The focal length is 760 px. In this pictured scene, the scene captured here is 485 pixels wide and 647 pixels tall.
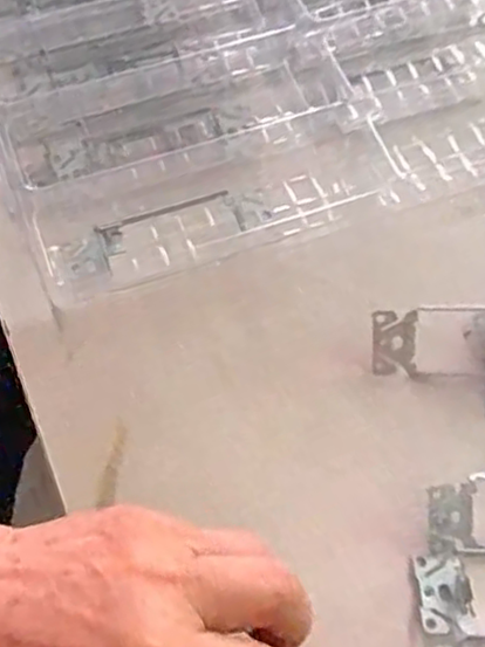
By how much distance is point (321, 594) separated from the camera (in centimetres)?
34.1

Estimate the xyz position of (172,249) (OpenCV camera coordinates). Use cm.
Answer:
(-3.6, -3.7, 37.3)

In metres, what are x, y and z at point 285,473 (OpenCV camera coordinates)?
(0.018, 0.070, 0.365)

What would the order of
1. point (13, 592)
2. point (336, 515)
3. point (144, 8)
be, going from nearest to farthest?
1. point (13, 592)
2. point (336, 515)
3. point (144, 8)

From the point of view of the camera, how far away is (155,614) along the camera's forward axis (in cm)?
25.7

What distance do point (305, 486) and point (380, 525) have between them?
3.7 centimetres

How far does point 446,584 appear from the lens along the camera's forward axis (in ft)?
1.145

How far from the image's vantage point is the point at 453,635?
1.119 ft

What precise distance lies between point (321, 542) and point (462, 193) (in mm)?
199

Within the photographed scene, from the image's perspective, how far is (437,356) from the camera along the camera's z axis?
392mm

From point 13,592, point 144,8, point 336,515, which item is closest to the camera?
point 13,592

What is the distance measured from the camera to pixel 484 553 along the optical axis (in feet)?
1.168

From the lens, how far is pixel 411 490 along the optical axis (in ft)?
1.205

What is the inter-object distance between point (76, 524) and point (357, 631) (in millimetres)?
131

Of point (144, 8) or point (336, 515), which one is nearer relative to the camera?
point (336, 515)

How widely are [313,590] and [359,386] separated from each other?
100 millimetres

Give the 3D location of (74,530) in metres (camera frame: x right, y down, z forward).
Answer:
(-0.066, 0.080, 0.291)

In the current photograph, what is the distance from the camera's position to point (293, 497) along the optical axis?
360 millimetres

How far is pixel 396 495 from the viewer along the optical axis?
366mm

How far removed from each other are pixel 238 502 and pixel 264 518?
0.044 feet

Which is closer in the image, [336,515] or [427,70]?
[336,515]

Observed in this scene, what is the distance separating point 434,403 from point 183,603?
17.4 cm
